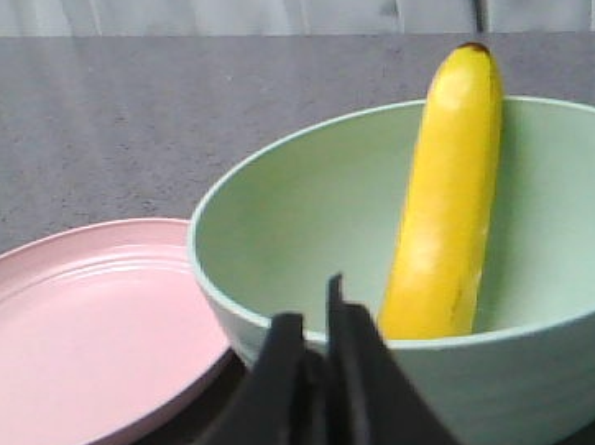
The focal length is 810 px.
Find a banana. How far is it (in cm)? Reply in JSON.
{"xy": [442, 202], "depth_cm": 36.6}
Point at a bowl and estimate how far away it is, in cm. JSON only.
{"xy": [574, 317], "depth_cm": 24.0}
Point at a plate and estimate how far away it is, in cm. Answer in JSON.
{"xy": [33, 352], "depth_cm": 43.6}
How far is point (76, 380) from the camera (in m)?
0.41
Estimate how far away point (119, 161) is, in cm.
67.4
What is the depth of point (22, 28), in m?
1.16
